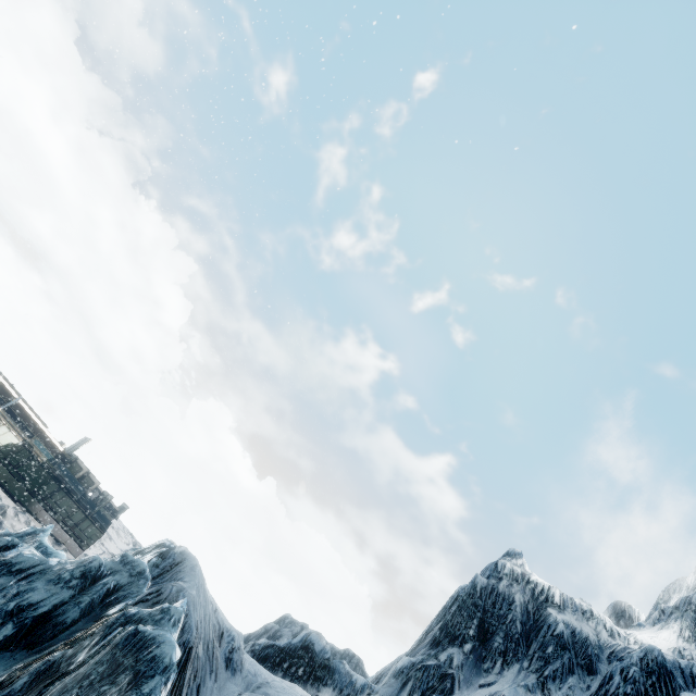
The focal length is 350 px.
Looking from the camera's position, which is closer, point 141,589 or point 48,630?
point 48,630

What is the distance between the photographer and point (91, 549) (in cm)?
3806

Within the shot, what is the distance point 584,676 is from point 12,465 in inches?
1606

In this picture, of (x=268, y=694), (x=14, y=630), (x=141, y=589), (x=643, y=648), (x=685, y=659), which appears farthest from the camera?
(x=685, y=659)

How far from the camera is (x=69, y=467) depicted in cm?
3155

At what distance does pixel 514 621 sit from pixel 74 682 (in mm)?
21076

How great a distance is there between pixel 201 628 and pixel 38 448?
3296 cm

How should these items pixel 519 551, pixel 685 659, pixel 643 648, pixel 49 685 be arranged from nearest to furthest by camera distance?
1. pixel 49 685
2. pixel 643 648
3. pixel 685 659
4. pixel 519 551

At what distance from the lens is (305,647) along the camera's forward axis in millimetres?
16391

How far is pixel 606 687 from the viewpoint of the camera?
45.3 ft

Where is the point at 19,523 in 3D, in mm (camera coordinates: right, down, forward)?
(-24534, 13098, 25953)

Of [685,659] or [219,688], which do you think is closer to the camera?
[219,688]

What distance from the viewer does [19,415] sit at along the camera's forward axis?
30.8 m

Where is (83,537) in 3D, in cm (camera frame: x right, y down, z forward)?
(-2397, 1718, 3150)

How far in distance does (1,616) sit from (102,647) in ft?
5.83

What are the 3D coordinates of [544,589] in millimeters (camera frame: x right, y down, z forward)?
(11775, 14515, 20875)

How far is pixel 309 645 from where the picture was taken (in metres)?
16.5

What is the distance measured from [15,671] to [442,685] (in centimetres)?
1721

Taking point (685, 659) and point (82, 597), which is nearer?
point (82, 597)

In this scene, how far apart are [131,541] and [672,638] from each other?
215 feet

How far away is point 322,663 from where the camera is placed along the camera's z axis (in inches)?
631

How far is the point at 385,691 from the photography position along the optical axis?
1578 centimetres

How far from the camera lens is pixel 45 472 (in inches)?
1186
